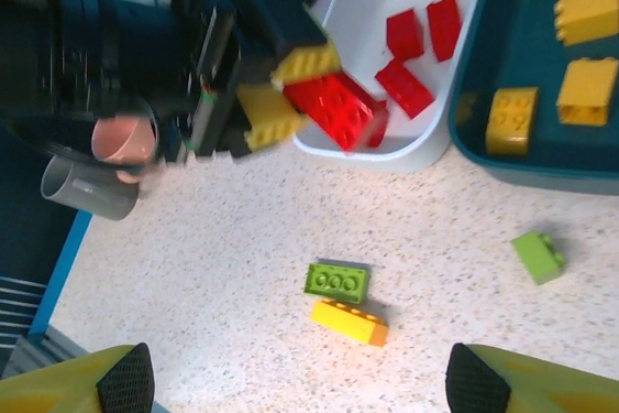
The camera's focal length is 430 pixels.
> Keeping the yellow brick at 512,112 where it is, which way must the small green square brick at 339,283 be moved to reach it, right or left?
right
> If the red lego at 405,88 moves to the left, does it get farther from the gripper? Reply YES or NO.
NO
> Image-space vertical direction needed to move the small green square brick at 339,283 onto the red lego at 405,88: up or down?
up
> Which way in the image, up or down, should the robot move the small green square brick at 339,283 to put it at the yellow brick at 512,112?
up
